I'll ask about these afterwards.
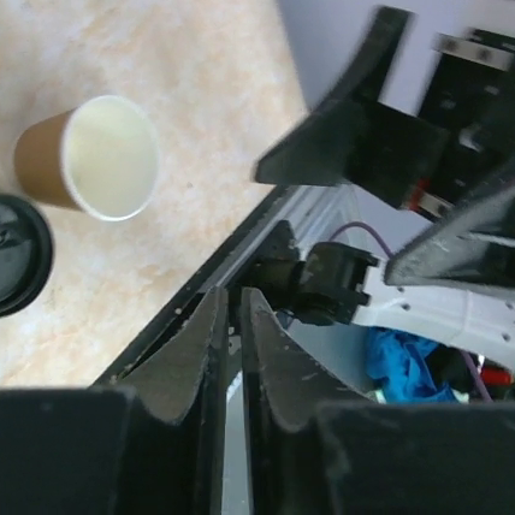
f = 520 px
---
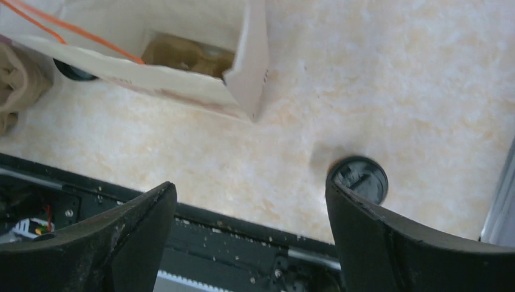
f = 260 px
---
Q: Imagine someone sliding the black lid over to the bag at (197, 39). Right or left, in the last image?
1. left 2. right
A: 1
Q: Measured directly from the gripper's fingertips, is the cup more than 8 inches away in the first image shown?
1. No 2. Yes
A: 2
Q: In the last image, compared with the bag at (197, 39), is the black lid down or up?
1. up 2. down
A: 2
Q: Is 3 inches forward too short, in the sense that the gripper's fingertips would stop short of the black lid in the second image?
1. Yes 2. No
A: 1
